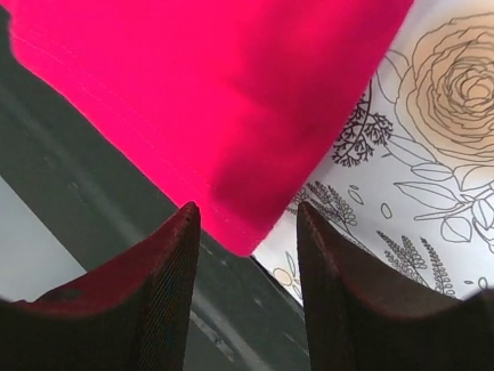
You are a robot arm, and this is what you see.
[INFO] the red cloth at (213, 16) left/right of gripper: Left.
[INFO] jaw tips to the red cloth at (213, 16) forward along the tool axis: 1.5in.
